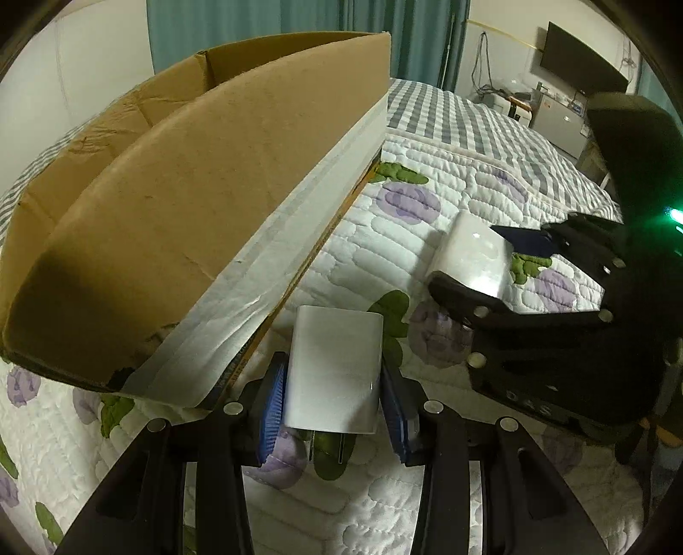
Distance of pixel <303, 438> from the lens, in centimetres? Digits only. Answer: 11.7
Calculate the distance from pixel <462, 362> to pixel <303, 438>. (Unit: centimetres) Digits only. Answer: 10.0
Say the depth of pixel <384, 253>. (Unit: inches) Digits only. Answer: 6.7
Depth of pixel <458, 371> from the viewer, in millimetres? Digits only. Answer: 138
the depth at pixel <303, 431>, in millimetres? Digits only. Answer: 119
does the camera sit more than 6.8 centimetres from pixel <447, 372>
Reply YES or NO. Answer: YES.
